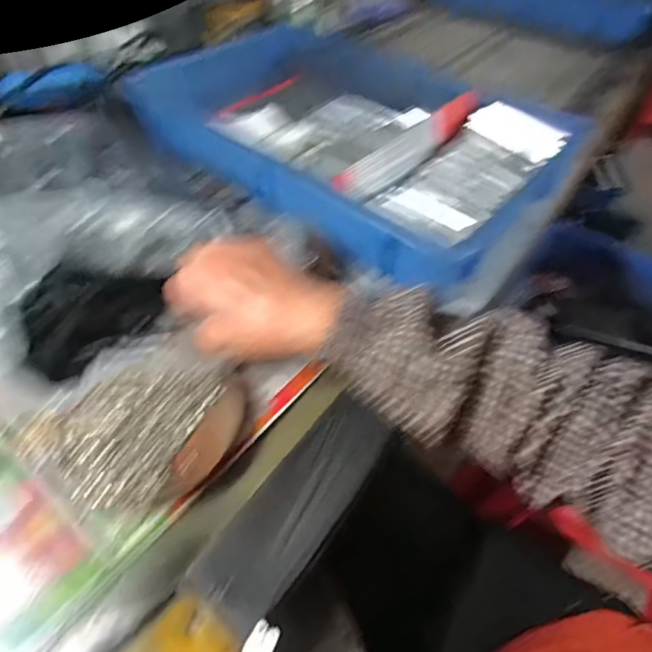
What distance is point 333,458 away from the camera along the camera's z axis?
29.8 centimetres

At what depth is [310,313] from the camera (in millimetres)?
278

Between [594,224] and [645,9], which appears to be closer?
[645,9]

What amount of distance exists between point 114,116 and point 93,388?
34.3cm

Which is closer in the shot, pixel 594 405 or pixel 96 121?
pixel 594 405

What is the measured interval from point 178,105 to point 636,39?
89.1 centimetres

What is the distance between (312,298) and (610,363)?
0.18m

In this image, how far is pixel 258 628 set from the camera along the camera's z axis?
20.4 cm

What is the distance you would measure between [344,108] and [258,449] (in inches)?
19.54

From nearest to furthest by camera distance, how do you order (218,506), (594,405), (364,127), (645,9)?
1. (594,405)
2. (218,506)
3. (364,127)
4. (645,9)

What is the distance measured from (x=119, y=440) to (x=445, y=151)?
42.4 centimetres

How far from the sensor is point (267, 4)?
0.65 meters

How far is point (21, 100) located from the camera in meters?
0.48

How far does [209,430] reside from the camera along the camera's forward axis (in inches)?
11.89

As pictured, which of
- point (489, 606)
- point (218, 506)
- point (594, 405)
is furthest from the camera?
point (489, 606)

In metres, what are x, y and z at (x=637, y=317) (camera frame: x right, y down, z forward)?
(0.410, -0.011, 0.602)

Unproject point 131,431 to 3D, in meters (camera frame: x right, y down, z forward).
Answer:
(-0.124, 0.067, 0.292)

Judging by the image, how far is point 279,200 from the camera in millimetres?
445

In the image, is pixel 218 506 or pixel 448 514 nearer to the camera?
pixel 218 506

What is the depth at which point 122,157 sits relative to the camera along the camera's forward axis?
0.41m

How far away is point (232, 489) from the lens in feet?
0.98

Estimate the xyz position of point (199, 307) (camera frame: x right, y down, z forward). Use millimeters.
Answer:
(-84, -13, 303)

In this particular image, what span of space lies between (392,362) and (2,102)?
0.51 meters
